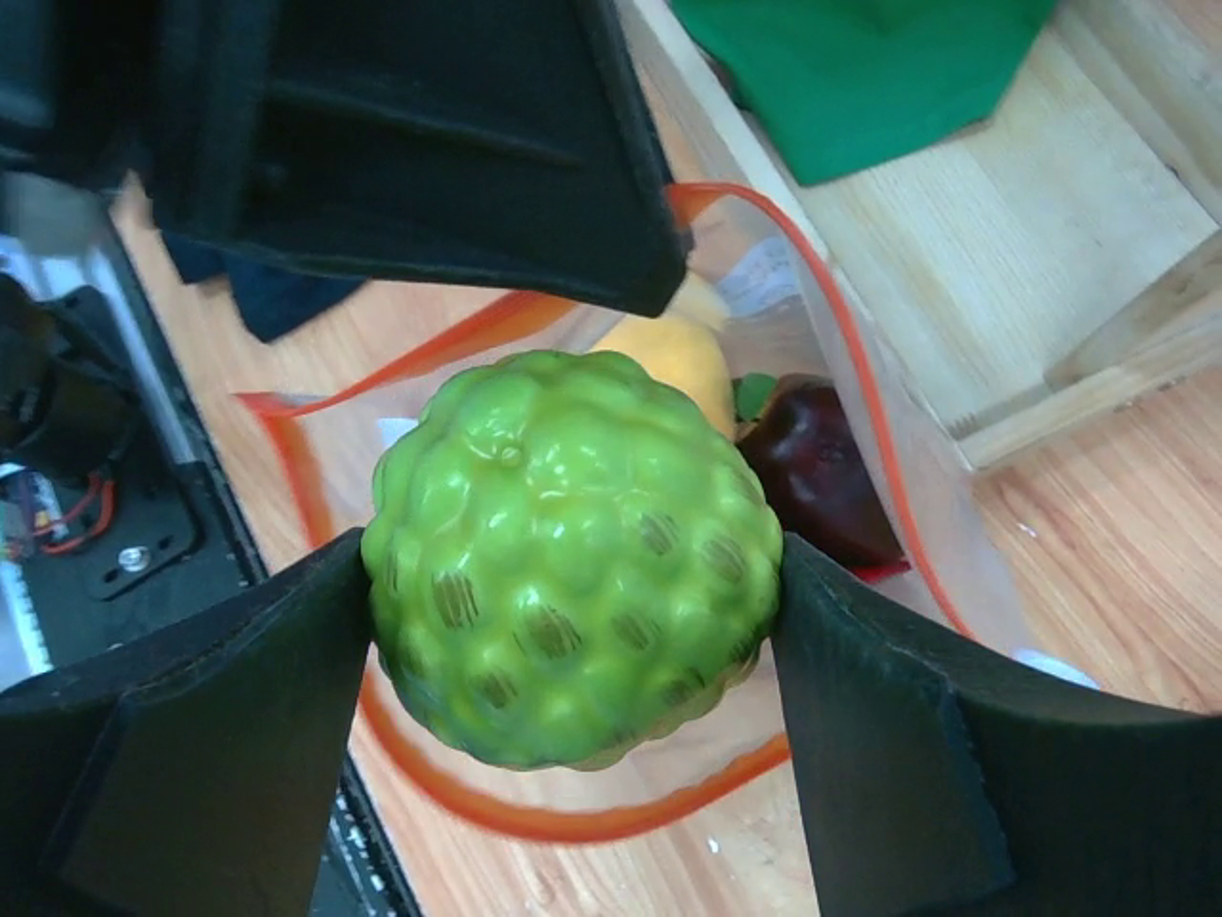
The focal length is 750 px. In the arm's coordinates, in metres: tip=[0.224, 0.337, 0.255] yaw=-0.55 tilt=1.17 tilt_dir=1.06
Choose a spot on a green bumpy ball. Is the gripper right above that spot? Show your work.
Green bumpy ball: pixel (573, 554)
Spot straight below the gripper: (573, 551)
Gap right in the image ≈ 0.005 m
Gap up in the image ≈ -0.009 m
Image right, in the arm's axes = (cos(yaw), sin(yaw)) = (cos(-0.55), sin(-0.55)) = (0.853, -0.523)
Image up, in the arm's axes = (-sin(yaw), cos(yaw)) = (0.523, 0.853)
Move = gap right · image right + gap up · image up = 0.005 · (0.853, -0.523) + (-0.009) · (0.523, 0.853) = (0.000, -0.010) m
New position = tip + move = (0.224, 0.337) + (0.000, -0.010) = (0.224, 0.327) m
Length of the move = √(0.000² + (-0.010)²) = 0.010 m
Lined up (within 0.02 m)? 0.010 < 0.02, so yes
